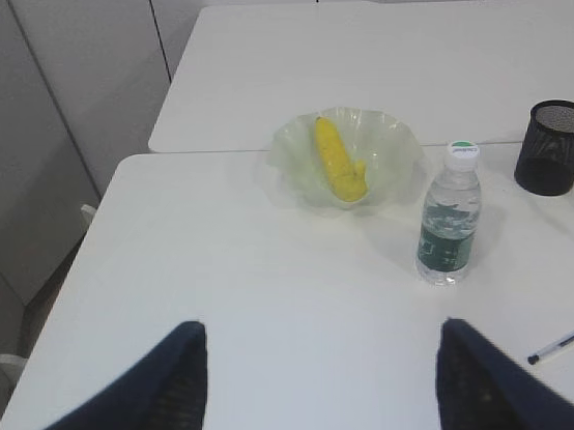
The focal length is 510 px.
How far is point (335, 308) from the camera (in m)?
0.587
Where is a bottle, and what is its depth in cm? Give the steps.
Pixel: (451, 210)
Endpoints: (424, 206), (476, 218)
Span in pixels = sqrt((476 - 424)**2 + (218 - 206)**2) = 53 px
True span ~ 5.6 cm
Depth = focal length * true span / span in pixels = 510 * 5.6 / 53 = 53.9 cm
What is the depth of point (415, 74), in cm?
98.3
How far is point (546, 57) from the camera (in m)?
1.010
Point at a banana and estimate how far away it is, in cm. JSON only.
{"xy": [345, 174], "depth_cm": 68.7}
